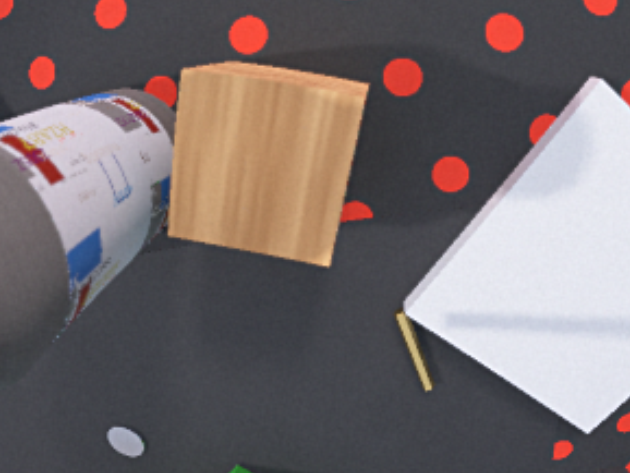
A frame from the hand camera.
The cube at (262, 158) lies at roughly five inches from the camera.
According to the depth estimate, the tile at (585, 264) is six inches from the camera.
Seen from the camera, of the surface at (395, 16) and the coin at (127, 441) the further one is the coin at (127, 441).
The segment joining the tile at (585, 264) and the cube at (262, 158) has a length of four inches.
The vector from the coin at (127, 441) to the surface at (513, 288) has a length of seven inches.
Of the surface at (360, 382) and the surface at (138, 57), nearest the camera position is the surface at (138, 57).
